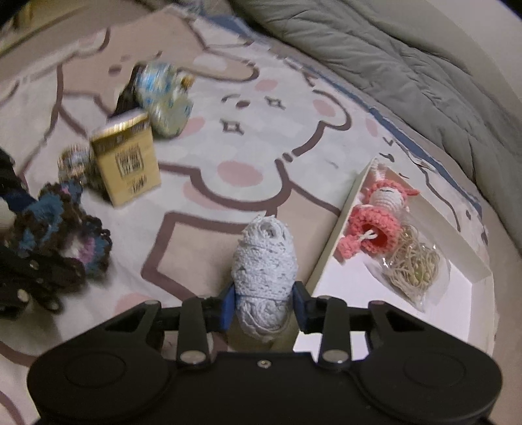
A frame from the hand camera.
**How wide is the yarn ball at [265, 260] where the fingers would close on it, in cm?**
3.4 cm.

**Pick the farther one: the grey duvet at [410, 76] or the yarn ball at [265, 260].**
The grey duvet.

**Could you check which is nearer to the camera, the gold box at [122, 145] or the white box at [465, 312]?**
The gold box.

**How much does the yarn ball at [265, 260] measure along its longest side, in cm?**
6.8 cm.

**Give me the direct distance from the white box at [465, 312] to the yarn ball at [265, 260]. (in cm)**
38.4 cm.

